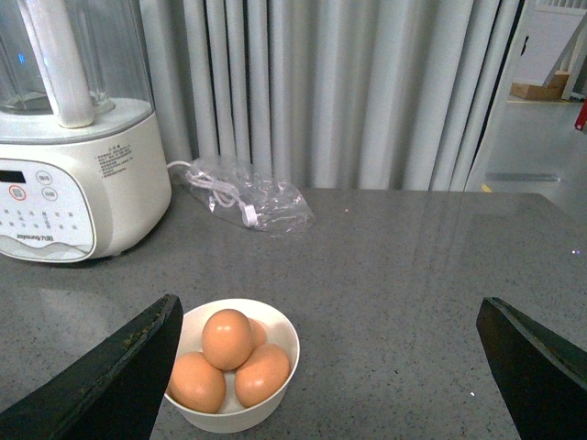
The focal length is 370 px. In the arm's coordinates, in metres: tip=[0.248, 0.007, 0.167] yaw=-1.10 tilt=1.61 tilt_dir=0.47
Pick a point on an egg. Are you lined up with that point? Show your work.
Egg: pixel (263, 373)
Spot straight below the gripper: below the image
Error right in the image ≈ -0.035 m
Error up in the image ≈ 0.121 m
Image right, in the arm's axes = (cos(yaw), sin(yaw)) = (cos(-1.10), sin(-1.10)) = (0.454, -0.891)
Image up, in the arm's axes = (-sin(yaw), cos(yaw)) = (0.891, 0.454)
Move = error right × image right + error up × image up = -0.035 × (0.454, -0.891) + 0.121 × (0.891, 0.454) = (0.092, 0.086) m
New position = tip + move = (0.248, 0.007) + (0.092, 0.086) = (0.340, 0.093) m
Length of the move = √(0.092² + 0.086²) = 0.126 m
Lined up (within 0.02 m)? 0.126 ≥ 0.02, so no
